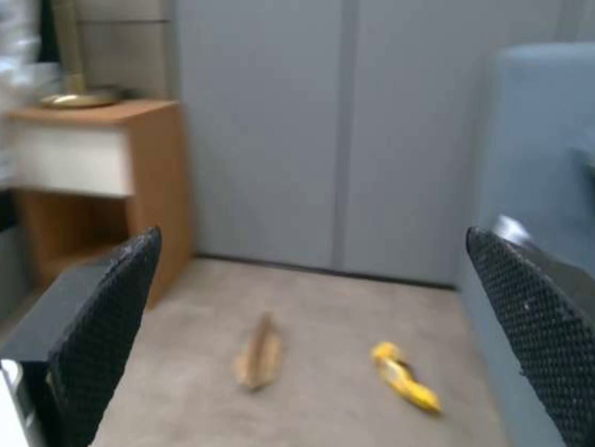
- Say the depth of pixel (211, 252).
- approx. 1.389 m
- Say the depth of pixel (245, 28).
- approx. 1.082 m
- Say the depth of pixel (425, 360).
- approx. 0.958 m
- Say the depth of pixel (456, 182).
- approx. 1.131 m
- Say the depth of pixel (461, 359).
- approx. 0.968 m
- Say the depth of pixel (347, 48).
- approx. 1.051 m
